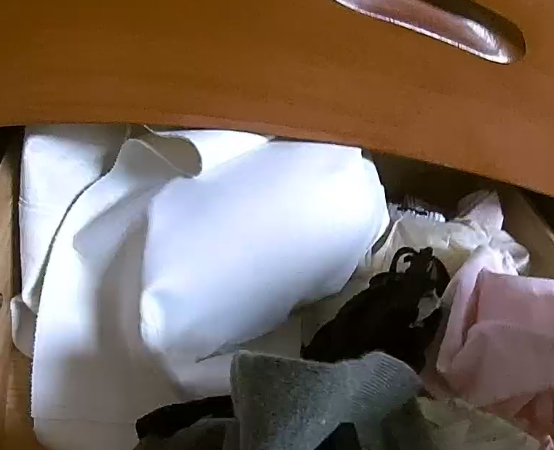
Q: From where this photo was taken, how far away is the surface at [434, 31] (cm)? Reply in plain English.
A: From the viewpoint of this photo, the surface at [434, 31] is 16.6cm away.
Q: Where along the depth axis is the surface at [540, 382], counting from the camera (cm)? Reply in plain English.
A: The surface at [540, 382] lies at roughly 15.2cm from the camera.
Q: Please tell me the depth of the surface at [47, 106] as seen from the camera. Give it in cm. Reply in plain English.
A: The distance between the camera and the surface at [47, 106] comes out to 15.6cm.
